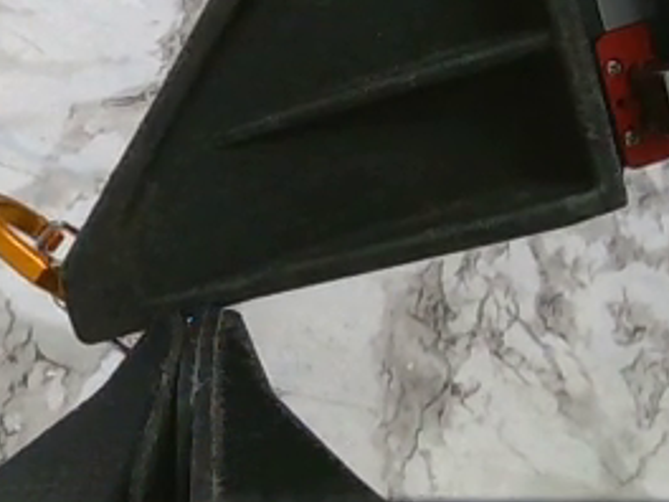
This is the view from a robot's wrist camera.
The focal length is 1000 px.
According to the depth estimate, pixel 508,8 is 5 inches from the camera.
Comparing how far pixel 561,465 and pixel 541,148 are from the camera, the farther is pixel 561,465.
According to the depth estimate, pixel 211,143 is 6 inches from the camera.
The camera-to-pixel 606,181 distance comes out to 5 inches.
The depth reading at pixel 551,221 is 5 inches.
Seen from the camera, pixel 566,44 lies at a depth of 5 inches.
